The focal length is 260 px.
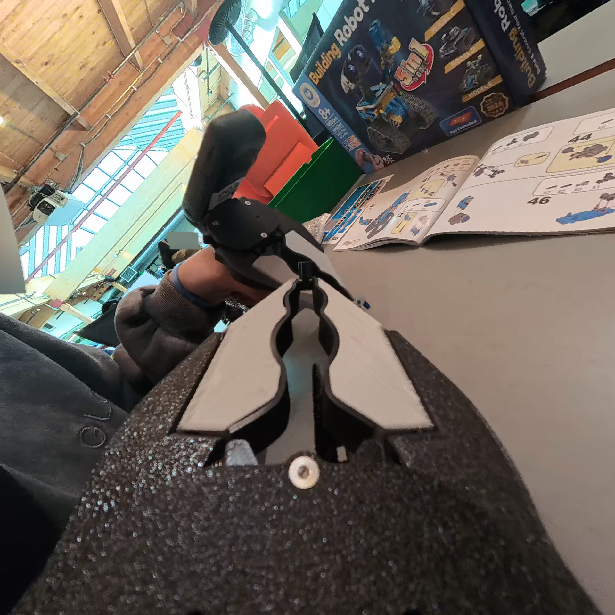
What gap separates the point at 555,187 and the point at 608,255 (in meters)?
0.077

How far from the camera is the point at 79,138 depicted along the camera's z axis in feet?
13.214

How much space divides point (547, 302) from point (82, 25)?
5275mm

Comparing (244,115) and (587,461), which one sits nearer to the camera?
(587,461)

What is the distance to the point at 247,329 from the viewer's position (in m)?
0.096

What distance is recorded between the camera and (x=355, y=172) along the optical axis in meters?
0.613

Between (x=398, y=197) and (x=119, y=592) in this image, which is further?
(x=398, y=197)

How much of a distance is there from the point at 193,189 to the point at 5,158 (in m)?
5.366

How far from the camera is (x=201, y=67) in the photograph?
4949mm

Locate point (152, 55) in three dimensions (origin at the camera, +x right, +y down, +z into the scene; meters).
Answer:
(-2.437, -3.961, 4.052)

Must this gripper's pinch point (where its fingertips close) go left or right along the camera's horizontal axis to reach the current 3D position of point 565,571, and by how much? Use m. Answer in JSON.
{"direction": "right", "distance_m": 0.043}

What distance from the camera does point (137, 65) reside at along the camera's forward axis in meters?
4.027

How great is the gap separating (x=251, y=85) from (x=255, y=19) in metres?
1.402

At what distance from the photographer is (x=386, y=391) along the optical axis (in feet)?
0.238

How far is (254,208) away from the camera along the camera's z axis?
25.7 centimetres

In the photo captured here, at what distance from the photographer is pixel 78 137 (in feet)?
13.173

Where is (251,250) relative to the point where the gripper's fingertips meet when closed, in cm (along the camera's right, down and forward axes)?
(-5.0, -3.6, 8.3)

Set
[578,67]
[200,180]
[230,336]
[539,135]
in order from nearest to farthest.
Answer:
[230,336] → [200,180] → [539,135] → [578,67]

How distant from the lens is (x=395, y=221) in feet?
1.027

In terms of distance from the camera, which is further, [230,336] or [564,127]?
[564,127]

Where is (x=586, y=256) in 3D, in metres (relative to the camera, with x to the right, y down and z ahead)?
(0.163, -0.030, 0.151)

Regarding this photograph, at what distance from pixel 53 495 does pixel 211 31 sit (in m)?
3.374

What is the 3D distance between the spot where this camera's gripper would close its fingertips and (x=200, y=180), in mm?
130

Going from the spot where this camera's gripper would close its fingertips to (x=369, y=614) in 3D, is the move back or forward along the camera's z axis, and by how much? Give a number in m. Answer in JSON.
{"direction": "back", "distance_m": 0.116}

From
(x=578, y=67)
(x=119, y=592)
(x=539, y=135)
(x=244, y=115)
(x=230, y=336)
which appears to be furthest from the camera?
(x=578, y=67)

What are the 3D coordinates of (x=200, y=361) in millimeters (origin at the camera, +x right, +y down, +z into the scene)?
(-34, 17, 83)

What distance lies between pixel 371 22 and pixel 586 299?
1.289 feet
